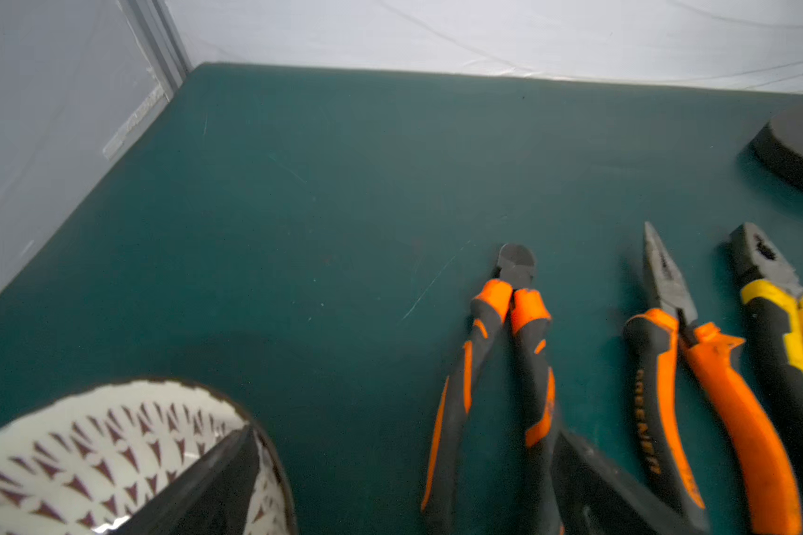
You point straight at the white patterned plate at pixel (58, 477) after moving 121 millimeters to the left and 22 millimeters down.
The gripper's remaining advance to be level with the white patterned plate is 5 millimeters.
